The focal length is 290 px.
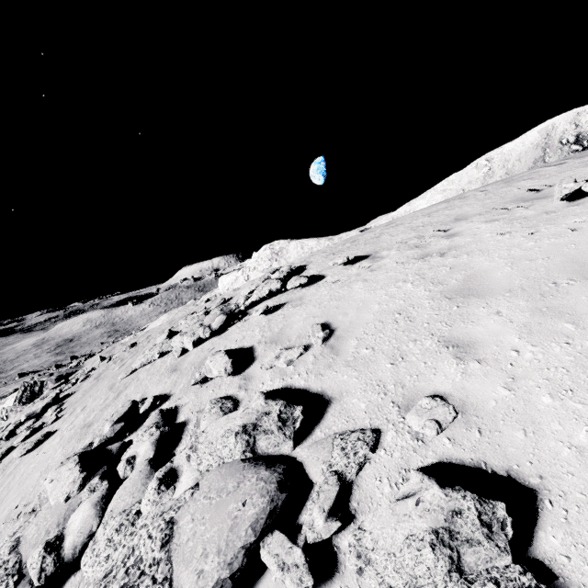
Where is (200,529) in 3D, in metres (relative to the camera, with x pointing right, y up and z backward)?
(-1.07, -2.71, -3.38)

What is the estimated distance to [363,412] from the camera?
4070 millimetres

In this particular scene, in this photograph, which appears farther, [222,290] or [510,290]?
[222,290]

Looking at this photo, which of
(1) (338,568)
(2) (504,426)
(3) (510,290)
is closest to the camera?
(1) (338,568)

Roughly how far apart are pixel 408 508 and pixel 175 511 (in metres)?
2.93

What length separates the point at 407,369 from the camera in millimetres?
4293

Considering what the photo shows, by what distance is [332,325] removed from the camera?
625 cm

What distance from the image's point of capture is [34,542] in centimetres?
473

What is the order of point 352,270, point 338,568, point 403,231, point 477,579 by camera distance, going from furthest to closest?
point 403,231, point 352,270, point 338,568, point 477,579

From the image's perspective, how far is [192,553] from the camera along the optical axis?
3.21 meters

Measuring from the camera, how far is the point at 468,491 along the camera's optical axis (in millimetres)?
2549

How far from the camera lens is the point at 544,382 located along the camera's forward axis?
3195 mm

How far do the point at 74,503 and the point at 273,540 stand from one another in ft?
13.8

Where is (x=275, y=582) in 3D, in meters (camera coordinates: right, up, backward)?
(-0.19, -2.92, -2.97)

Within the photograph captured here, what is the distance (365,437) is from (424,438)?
69 centimetres

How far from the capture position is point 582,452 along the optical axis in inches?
102

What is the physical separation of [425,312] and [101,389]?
505 inches

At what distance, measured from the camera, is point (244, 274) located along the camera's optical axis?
2102 centimetres

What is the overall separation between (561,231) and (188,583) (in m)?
7.28

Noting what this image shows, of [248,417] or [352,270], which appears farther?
[352,270]

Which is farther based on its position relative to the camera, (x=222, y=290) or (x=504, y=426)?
(x=222, y=290)

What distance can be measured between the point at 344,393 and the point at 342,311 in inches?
90.0

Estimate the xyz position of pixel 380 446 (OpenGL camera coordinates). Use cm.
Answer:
(105, -184, -354)
